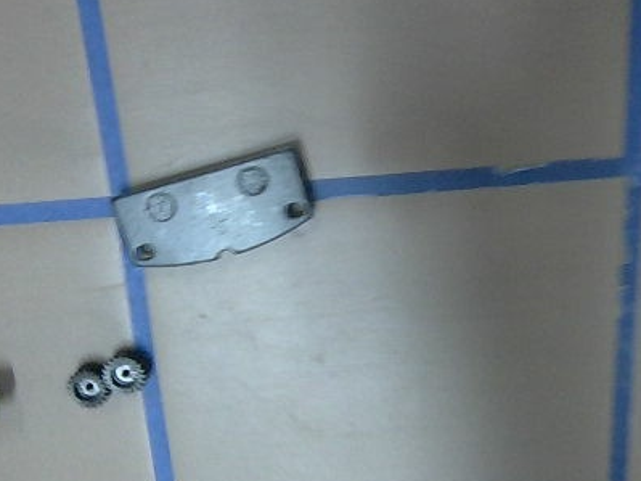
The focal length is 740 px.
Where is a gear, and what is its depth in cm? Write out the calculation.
Position in the image: (127, 374)
Opposite edges: (102, 372), (148, 372)
Size in pixels = 148 − 102 = 46 px
Physical size ≈ 2.3 cm
Distance = focal length × physical size / size in pixels = 740 × 2.3 / 46 = 37.0 cm
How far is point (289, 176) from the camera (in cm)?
34.1
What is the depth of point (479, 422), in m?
0.39
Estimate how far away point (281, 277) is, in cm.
36.6
